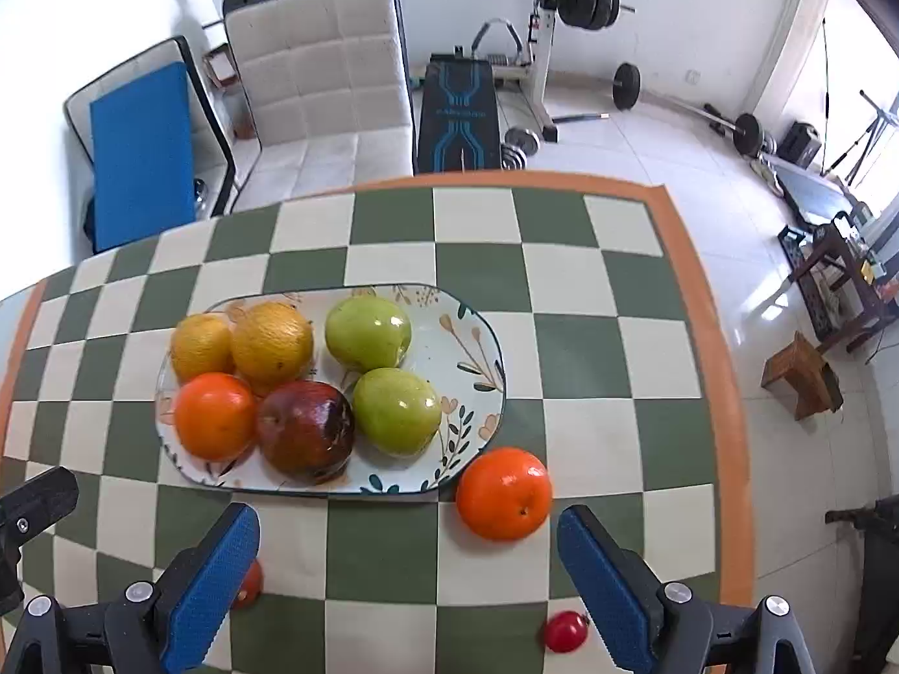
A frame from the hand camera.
If the dark orange at (504, 494) slid into the dark red apple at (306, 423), which way would the dark red apple get knocked from the camera's view, right or left?
a. right b. left

b

Which direction, left or right in the image, do you nudge the dark orange at (504, 494) to move it nearer the dark red apple?
a. right b. left

b

